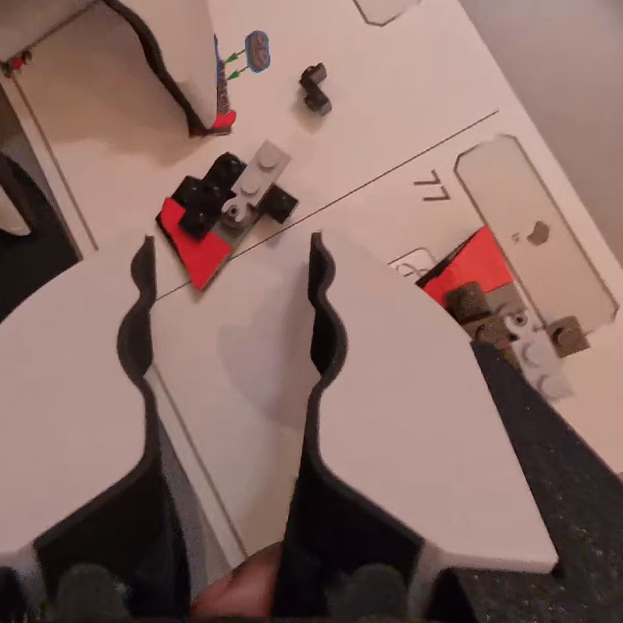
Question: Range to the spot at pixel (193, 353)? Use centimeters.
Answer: I'd estimate 16.1 centimeters.

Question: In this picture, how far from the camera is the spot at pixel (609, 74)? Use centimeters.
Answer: Its depth is about 14.9 centimeters.

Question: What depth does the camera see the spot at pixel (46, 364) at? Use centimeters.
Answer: It's about 8.3 centimeters away.

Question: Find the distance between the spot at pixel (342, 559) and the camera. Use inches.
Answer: I'd estimate 3.0 inches.

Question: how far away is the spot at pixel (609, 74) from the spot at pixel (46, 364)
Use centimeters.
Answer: It's about 14.8 centimeters.

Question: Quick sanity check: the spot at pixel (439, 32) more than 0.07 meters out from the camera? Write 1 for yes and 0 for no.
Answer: 1

